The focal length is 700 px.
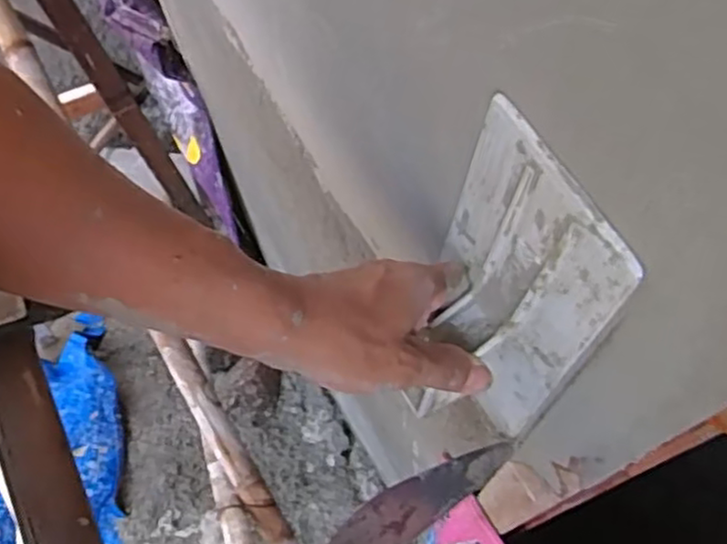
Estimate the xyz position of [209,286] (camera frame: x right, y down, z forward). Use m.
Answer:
(-0.066, 0.006, 0.303)

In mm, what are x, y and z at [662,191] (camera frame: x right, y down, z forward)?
(88, -24, 208)

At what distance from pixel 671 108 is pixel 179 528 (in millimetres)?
1913

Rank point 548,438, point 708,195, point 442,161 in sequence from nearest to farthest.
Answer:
1. point 708,195
2. point 442,161
3. point 548,438

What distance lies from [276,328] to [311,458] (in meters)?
1.81

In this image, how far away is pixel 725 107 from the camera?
0.17 m

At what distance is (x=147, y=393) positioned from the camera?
6.870 feet

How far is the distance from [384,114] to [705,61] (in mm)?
228

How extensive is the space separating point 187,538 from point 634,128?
74.04 inches

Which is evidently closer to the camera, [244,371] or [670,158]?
[670,158]

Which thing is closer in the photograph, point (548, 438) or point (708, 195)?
point (708, 195)

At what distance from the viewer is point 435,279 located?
358mm

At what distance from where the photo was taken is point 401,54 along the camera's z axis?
0.32 meters

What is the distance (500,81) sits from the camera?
0.840 ft

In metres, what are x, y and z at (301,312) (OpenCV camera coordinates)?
(-0.028, 0.019, 0.323)

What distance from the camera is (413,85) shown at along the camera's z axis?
325mm

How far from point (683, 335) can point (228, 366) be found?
196.5 centimetres

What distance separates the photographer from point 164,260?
29.4 cm

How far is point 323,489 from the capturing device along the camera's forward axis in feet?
6.56

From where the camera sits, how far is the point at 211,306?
308 millimetres

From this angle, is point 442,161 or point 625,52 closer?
point 625,52

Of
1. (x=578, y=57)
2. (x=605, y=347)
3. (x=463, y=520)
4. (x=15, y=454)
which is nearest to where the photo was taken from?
(x=578, y=57)

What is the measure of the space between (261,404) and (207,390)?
1.04 m
